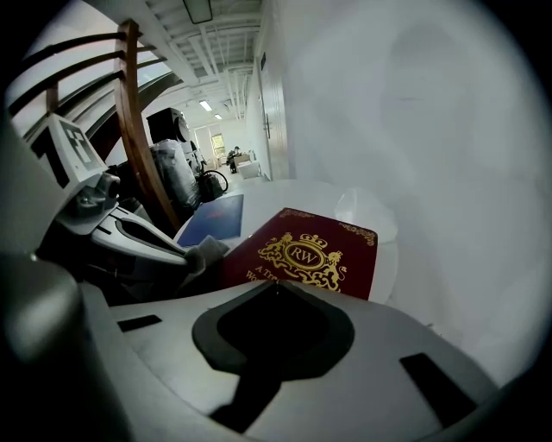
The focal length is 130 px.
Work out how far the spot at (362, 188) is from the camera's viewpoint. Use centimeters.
40 cm.

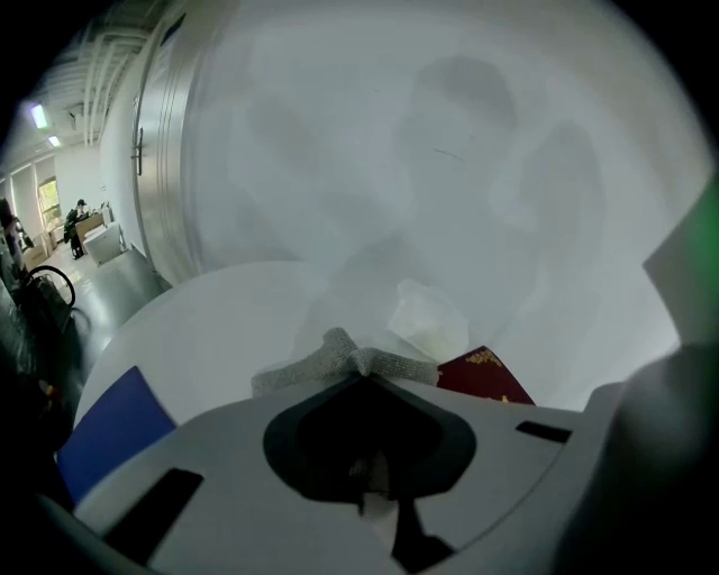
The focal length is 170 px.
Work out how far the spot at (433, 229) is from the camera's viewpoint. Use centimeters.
32 cm.

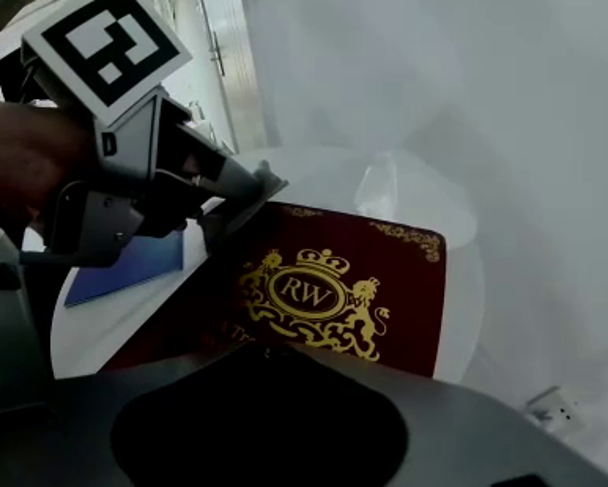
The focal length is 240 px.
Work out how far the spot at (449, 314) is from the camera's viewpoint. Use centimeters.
17 cm.

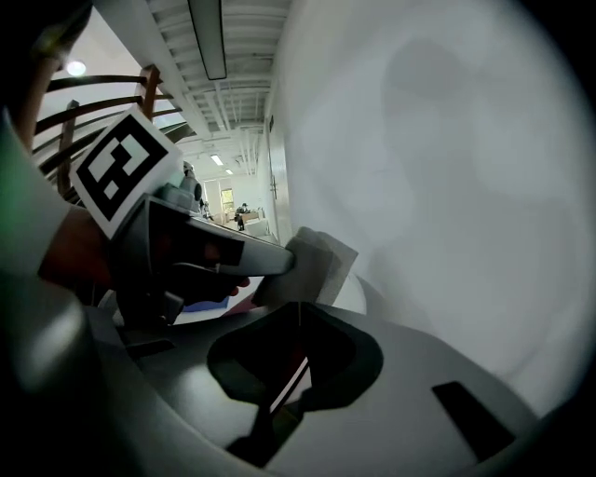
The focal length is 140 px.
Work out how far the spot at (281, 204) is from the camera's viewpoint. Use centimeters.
159 cm.

